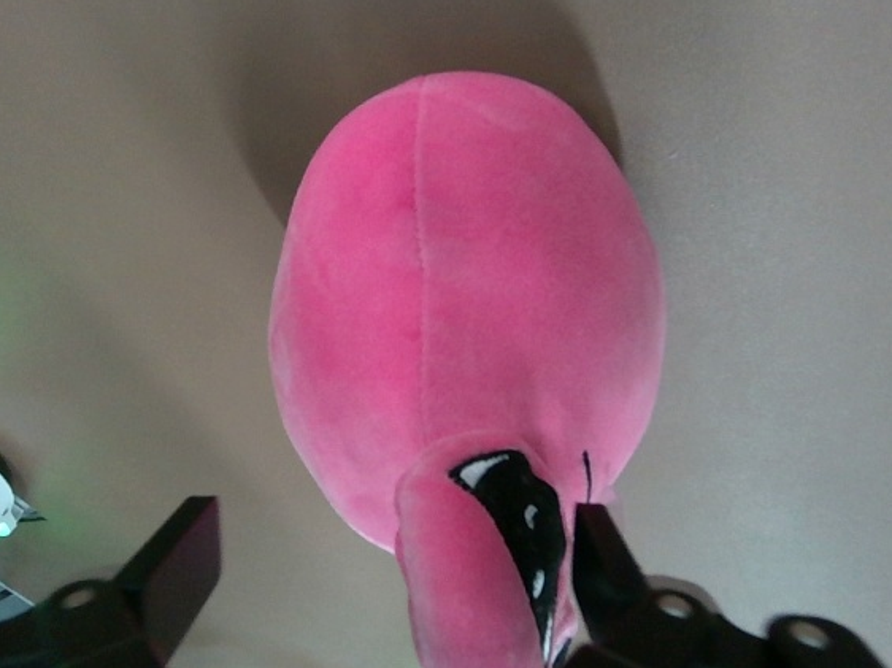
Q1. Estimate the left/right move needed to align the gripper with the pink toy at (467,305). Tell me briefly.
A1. 1.9 centimeters to the right, approximately.

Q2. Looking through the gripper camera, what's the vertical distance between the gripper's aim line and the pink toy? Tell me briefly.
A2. Around 6.3 centimeters up, I think.

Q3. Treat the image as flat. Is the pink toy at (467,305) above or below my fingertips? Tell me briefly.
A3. The pink toy at (467,305) appears above the fingertips in the image.

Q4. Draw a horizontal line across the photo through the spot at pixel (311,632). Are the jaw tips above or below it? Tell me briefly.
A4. The jaw tips appear above the spot at pixel (311,632) in the photo.

